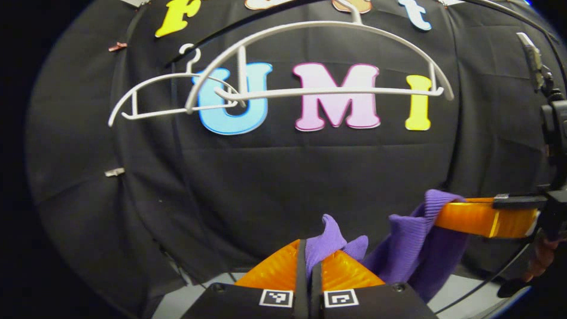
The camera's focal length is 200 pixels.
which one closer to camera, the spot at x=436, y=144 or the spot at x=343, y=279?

spot at x=343, y=279

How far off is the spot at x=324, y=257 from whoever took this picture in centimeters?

10.6

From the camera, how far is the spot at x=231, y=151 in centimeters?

75.0

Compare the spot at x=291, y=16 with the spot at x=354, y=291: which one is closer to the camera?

spot at x=354, y=291

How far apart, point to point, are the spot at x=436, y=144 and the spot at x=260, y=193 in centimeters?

88.1

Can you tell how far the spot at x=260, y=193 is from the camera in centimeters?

81.0

